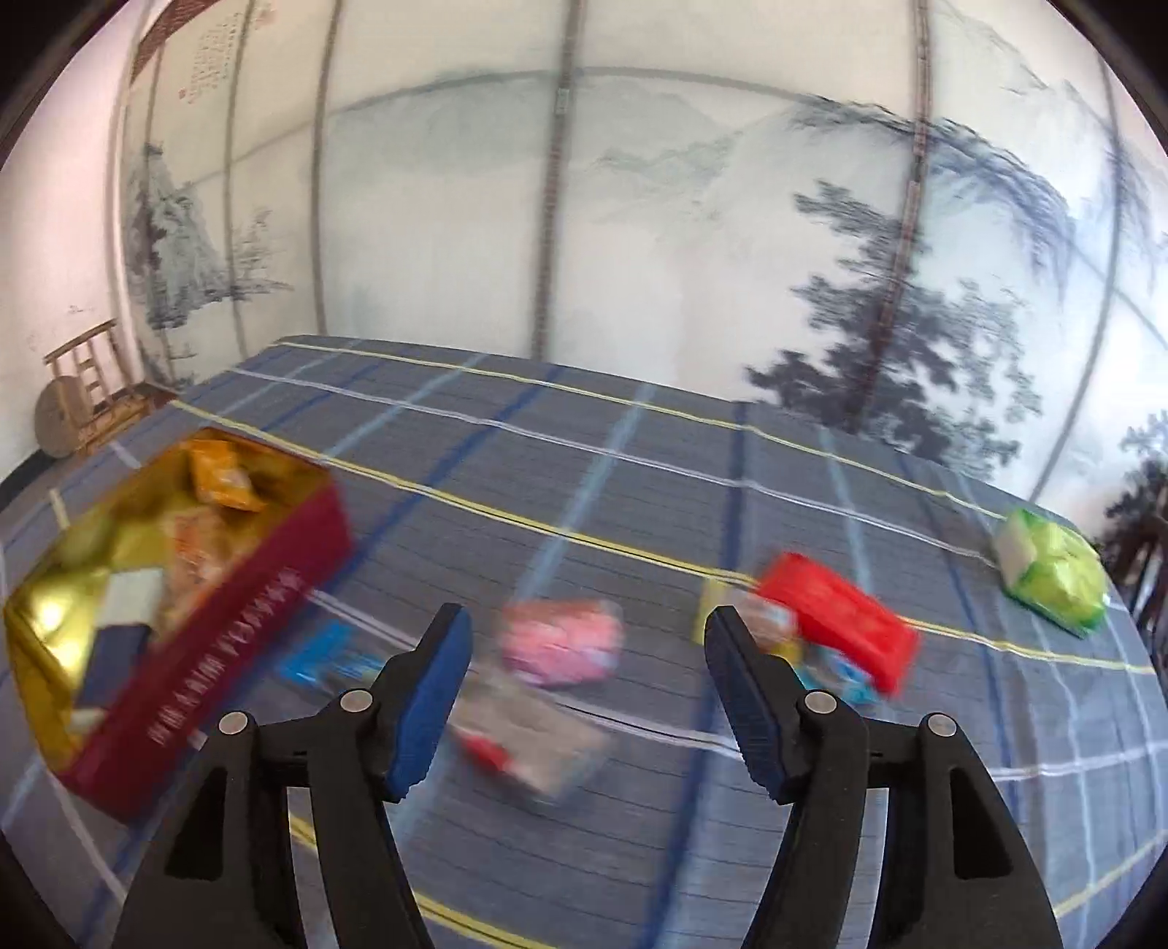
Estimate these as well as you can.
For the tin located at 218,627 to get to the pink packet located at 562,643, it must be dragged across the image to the right.
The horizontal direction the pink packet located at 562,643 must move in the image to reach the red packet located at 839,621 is right.
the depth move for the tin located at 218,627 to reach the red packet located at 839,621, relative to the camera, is farther
